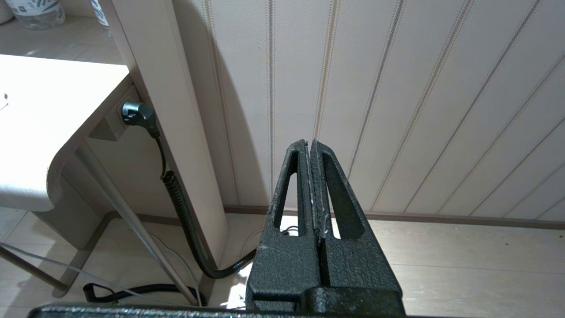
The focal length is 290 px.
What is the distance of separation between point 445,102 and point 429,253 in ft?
2.26

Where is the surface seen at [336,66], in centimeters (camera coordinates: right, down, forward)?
(12.2, -21.8, 66.3)

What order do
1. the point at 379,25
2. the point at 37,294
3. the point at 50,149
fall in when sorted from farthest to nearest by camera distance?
1. the point at 37,294
2. the point at 379,25
3. the point at 50,149

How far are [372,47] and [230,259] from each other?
90.3cm

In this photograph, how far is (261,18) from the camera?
58.3cm

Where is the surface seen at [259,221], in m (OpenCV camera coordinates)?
(-0.105, 0.258, 1.209)

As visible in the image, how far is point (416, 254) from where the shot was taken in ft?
3.75

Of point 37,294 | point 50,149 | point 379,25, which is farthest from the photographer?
point 37,294

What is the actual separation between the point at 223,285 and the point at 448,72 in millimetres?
987

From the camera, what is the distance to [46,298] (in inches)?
38.44

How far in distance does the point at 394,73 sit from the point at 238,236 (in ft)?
2.79

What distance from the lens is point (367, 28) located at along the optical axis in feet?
1.95

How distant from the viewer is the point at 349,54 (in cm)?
63.8

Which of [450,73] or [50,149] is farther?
[450,73]

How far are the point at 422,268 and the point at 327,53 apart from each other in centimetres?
92.6

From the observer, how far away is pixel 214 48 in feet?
2.10

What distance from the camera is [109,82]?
1.290 ft

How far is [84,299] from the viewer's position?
98.3 cm

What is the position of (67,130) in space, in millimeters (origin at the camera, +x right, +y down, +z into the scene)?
(-257, -36, 335)

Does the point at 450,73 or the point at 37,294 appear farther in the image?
the point at 37,294

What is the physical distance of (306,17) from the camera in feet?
1.90

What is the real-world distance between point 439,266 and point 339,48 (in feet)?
3.13

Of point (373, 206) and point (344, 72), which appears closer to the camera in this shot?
point (344, 72)
